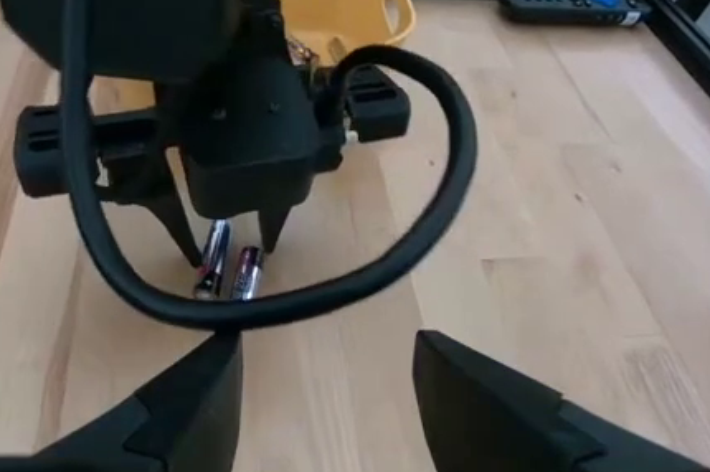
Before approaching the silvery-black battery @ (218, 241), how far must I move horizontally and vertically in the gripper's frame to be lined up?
left 47 mm and down 45 mm
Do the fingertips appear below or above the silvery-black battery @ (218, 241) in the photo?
below
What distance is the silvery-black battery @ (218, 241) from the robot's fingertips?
about 207 mm
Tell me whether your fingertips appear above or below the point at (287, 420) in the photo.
above
